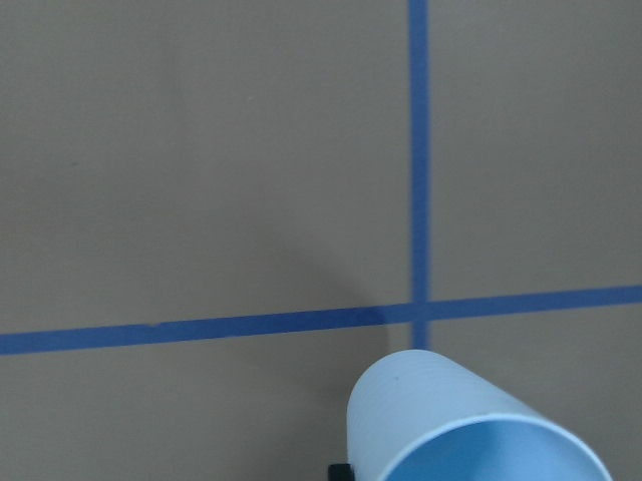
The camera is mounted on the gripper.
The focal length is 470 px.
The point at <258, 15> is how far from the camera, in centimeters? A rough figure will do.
23 centimeters
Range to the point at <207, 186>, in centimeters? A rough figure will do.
24 centimeters
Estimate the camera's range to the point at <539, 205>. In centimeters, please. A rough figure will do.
26 centimeters
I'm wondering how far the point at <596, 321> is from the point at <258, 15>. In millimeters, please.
253 millimeters
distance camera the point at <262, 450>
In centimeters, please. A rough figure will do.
25 centimeters
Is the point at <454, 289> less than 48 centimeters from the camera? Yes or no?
yes
